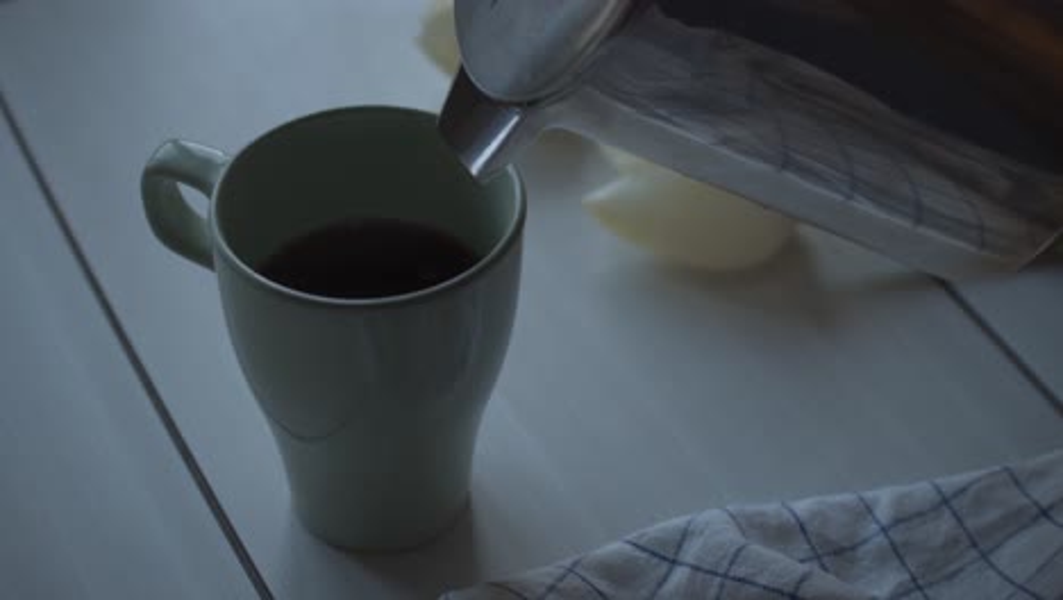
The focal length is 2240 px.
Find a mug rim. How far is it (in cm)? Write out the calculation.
Pixel: (380, 301)
Edges: (210, 219), (519, 237)
Size in pixels = √((519 - 210)² + (237 - 219)²) = 310 px
Real size ≈ 8.7 cm
Distance from the camera = focal length × real size / size in pixels = 2240 × 8.7 / 310 = 62.9 cm
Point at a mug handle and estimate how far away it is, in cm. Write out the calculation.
Pixel: (173, 203)
Edges: (180, 139), (187, 257)
Size in pixels = √((187 - 180)² + (257 - 139)²) = 118 px
Real size ≈ 3.6 cm
Distance from the camera = focal length × real size / size in pixels = 2240 × 3.6 / 118 = 68.3 cm
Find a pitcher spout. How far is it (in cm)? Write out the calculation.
Pixel: (484, 128)
Edges: (446, 101), (519, 153)
Size in pixels = √((519 - 446)² + (153 - 101)²) = 90 px
Real size ≈ 2.4 cm
Distance from the camera = focal length × real size / size in pixels = 2240 × 2.4 / 90 = 59.7 cm
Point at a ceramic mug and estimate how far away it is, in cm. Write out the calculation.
Pixel: (373, 353)
Edges: (291, 126), (428, 535)
Size in pixels = √((428 - 291)² + (535 - 126)²) = 431 px
Real size ≈ 12.8 cm
Distance from the camera = focal length × real size / size in pixels = 2240 × 12.8 / 431 = 66.5 cm
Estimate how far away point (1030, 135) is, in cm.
59.8
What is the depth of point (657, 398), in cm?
75.8
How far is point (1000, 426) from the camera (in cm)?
75.7
